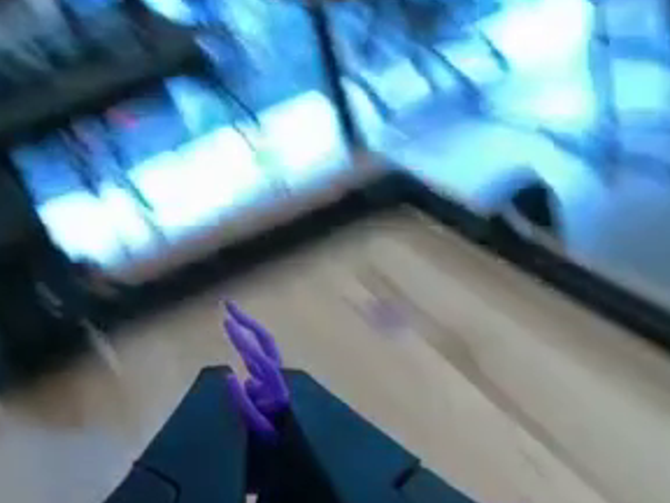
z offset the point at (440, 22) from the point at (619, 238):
1.32 meters
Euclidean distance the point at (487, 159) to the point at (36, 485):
2.51 meters
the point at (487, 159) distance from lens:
2.84 meters
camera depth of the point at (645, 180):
2.43 meters
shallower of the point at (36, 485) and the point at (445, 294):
the point at (36, 485)
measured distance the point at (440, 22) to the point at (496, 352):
3.22 meters
